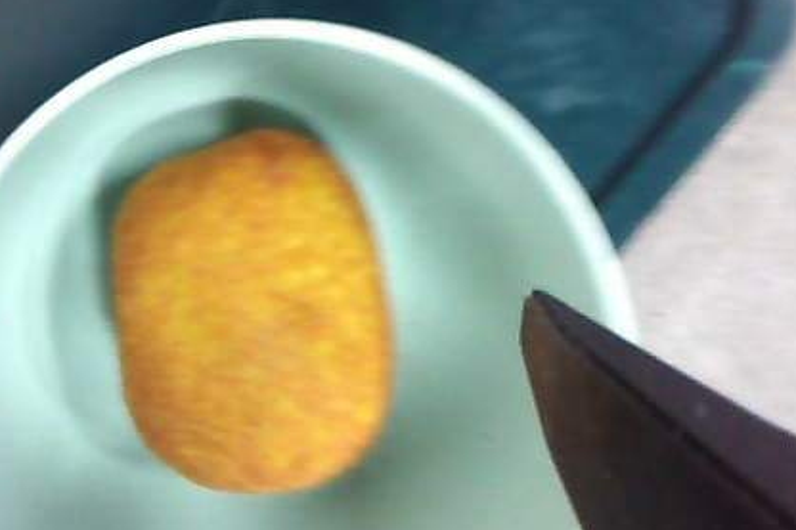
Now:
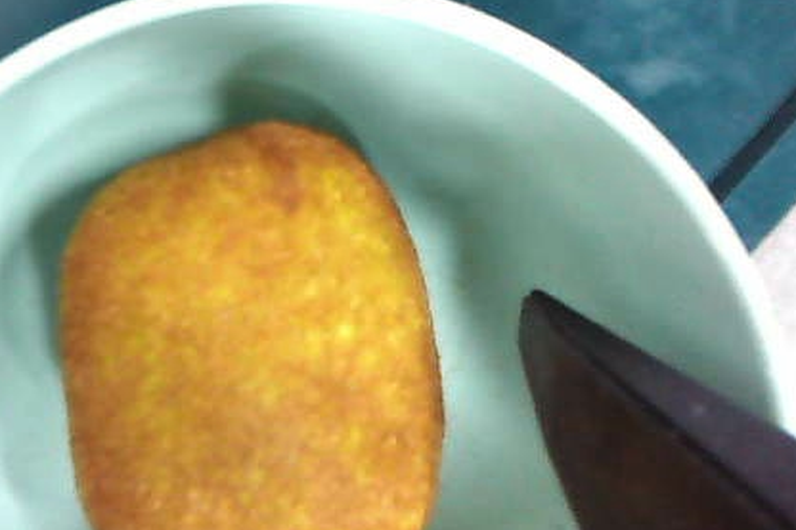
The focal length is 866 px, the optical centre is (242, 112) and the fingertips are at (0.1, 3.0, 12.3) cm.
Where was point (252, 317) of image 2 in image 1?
[251, 260]
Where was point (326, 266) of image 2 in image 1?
[304, 226]
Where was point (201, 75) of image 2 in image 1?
[214, 93]
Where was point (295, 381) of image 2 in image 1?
[282, 305]
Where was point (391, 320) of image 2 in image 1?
[350, 265]
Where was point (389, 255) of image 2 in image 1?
[351, 220]
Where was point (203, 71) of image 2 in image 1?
[215, 90]
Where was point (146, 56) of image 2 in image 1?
[173, 79]
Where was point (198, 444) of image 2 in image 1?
[212, 350]
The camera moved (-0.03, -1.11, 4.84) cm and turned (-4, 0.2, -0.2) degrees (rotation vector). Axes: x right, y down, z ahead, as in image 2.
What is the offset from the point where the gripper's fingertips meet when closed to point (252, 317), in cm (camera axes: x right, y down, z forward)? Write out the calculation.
Same point in image 1: (251, 260)
Lens distortion: small
Without the rotation = (251, 260) rotated by (4, -0.2, 0.2) degrees = (247, 198)
Parallax in y = 198 − 317 = -119 px
Pixels from centre = 198 − 112 = 86 px
Depth = (focal length × move down − pixels from centre × move ahead) ÷ parallax = (866 × (-1.11) − 86 × 4.84) ÷ (-119) = (-961.26 − 416.24) ÷ (-119) = -1377.5 ÷ (-119) = 11.6 cm
Right of the camera = (x − centre x) × depth ÷ focal length = (252 − 242) × 11.6 ÷ 866 = 0.1 cm
Down from the camera = (y − centre y) × depth ÷ focal length = (317 − 112) × 11.6 ÷ 866 = 2.7 cm
Offset = (right, down, depth) − fingertips = (0.1, 2.7, 11.6) − (0.1, 3.0, 12.3) = (0.0, -0.3, -0.7) cm
Would closing now pinch that exact spot? yes
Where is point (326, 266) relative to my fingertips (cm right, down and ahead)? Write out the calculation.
Same point in image 1: (304, 226)
Lens distortion: small
Without the rotation = (304, 226) rotated by (4, -0.2, 0.2) degrees = (300, 165)
Parallax in y = 165 − 266 = -101 px
Pixels from centre = 165 − 112 = 53 px
Depth = (focal length × move down − pixels from centre × move ahead) ÷ parallax = (866 × (-1.11) − 53 × 4.84) ÷ (-101) = (-961.26 − 256.52) ÷ (-101) = -1217.78 ÷ (-101) = 12.1 cm
Right of the camera = (x − centre x) × depth ÷ focal length = (326 − 242) × 12.1 ÷ 866 = 1.2 cm
Down from the camera = (y − centre y) × depth ÷ focal length = (266 − 112) × 12.1 ÷ 866 = 2.2 cm
Offset = (right, down, depth) − fingertips = (1.2, 2.2, 12.1) − (0.1, 3.0, 12.3) = (1.1, -0.8, -0.2) cm
Would closing now pinch that exact spot? yes
